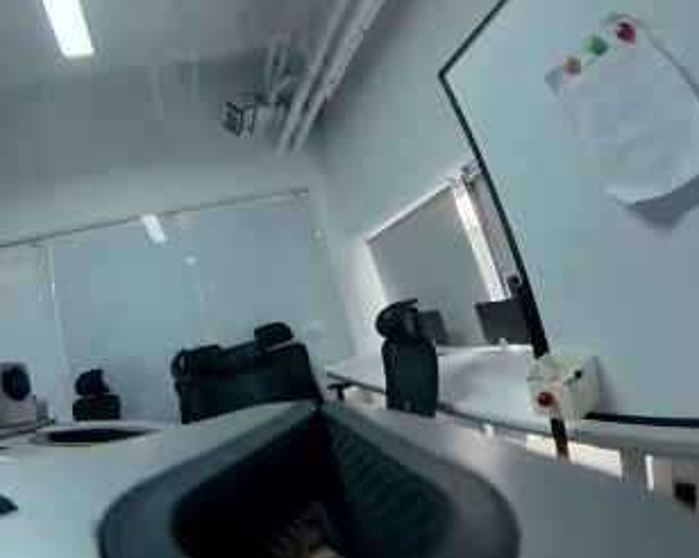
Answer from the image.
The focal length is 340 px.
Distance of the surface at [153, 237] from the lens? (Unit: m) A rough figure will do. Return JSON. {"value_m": 2.5}
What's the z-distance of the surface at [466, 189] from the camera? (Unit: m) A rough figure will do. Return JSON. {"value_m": 2.0}
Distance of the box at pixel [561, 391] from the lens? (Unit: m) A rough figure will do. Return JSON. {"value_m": 0.6}
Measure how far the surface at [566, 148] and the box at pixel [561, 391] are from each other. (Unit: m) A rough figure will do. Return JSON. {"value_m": 0.5}
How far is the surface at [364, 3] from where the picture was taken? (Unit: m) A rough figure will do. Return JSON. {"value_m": 1.6}
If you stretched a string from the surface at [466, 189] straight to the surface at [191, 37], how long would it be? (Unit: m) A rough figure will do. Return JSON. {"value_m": 2.5}
